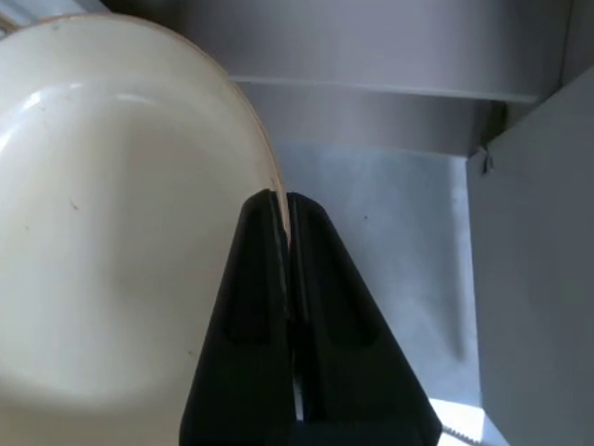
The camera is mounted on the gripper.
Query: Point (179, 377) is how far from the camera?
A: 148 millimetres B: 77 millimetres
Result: A
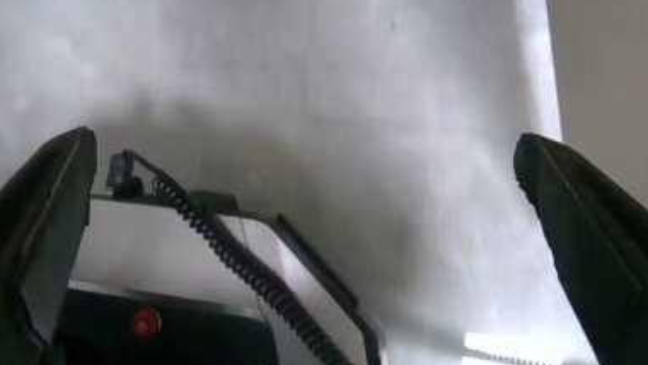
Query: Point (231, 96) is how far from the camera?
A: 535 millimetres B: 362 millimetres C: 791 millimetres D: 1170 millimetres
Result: C
